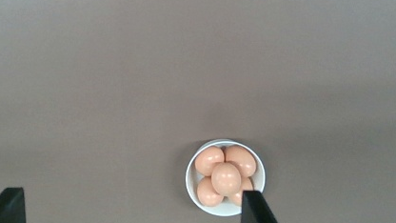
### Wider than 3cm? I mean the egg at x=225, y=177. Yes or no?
yes

